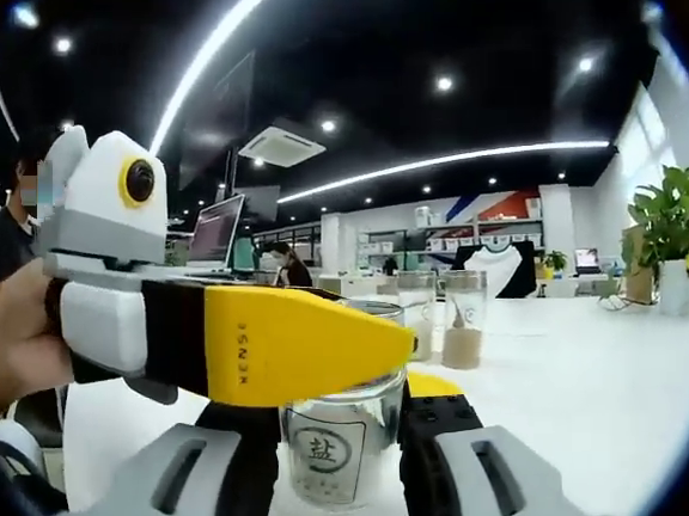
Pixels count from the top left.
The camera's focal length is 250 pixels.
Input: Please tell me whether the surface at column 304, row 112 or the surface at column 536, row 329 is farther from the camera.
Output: surface at column 304, row 112
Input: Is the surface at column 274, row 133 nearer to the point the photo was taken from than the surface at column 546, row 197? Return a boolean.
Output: True
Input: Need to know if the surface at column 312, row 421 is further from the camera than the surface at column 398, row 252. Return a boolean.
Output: False
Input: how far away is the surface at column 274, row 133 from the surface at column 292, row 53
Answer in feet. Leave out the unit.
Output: 3.6
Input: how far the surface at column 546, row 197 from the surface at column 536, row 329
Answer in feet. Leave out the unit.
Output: 16.2
